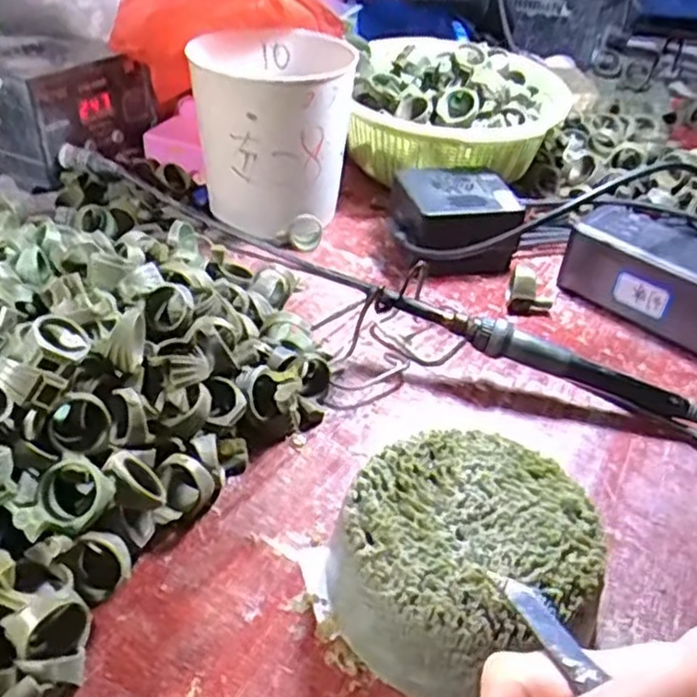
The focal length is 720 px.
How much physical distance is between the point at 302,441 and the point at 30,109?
0.325 metres

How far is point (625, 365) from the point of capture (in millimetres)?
441

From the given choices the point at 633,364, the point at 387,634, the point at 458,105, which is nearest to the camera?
the point at 387,634

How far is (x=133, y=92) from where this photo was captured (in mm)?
569

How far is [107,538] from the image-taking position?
0.281 meters

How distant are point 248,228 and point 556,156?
0.282m

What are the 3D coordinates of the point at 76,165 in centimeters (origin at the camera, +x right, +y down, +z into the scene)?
(-20.0, -13.5, 52.8)

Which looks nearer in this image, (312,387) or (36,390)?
(36,390)

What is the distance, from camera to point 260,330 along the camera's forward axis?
0.412 m

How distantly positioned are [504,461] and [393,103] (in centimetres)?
36.0

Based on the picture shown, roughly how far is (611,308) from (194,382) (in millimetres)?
292

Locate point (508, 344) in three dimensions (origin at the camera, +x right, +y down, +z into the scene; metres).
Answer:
(0.089, -0.002, 0.397)

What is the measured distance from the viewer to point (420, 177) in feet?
1.655

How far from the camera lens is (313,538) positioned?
321mm

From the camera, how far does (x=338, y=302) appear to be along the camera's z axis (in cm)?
46.7

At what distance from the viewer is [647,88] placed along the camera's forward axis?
0.787 meters

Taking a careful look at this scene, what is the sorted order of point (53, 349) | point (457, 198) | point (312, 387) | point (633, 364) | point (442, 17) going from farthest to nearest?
1. point (442, 17)
2. point (457, 198)
3. point (633, 364)
4. point (312, 387)
5. point (53, 349)

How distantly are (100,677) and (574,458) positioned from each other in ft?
0.807

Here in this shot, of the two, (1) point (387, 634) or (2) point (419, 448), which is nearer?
(1) point (387, 634)

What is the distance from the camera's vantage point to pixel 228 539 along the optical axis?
0.319 metres

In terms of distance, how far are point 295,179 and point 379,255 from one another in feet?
0.267

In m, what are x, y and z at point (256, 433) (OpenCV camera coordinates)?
(-0.047, 0.043, 0.367)
